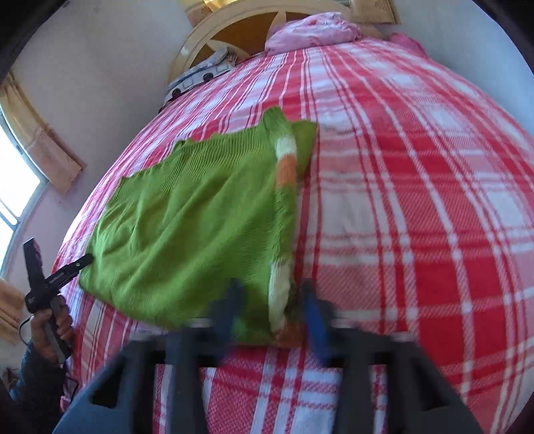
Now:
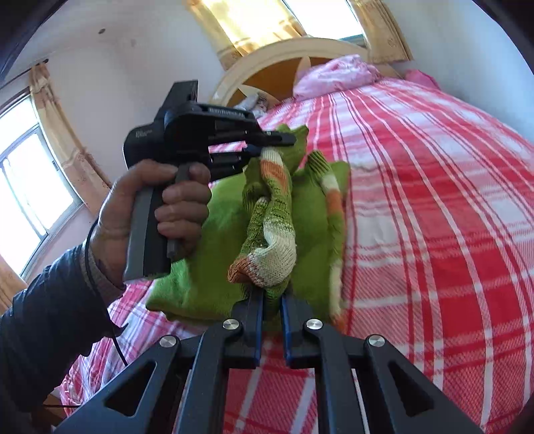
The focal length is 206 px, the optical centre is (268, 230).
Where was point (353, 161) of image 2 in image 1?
[323, 121]
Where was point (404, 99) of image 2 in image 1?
[387, 59]
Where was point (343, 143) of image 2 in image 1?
[314, 99]
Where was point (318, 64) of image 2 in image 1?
[295, 19]
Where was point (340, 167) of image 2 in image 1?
[305, 127]
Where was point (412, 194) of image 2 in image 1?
[394, 169]
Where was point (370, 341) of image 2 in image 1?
on the gripper
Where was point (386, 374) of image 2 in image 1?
on the gripper
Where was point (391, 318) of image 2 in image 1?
hidden
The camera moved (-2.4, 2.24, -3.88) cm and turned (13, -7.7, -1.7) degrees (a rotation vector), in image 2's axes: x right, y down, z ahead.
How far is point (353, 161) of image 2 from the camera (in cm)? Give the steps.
In image 1: (323, 121)
Lens distortion: too large to triangulate
Estimated depth ≈ 29.8 cm
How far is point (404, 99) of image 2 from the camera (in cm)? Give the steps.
In image 1: (387, 59)
Lens distortion: too large to triangulate
Estimated depth ≈ 44.4 cm
